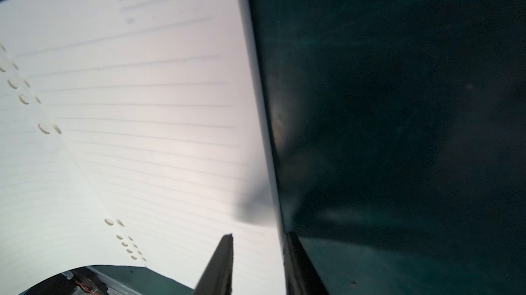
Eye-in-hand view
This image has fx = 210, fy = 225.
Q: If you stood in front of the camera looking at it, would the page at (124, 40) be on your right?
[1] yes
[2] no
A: 1
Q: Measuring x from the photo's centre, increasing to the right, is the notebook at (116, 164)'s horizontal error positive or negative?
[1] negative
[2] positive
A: 1
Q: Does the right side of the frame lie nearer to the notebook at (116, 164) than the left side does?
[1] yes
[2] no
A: 2
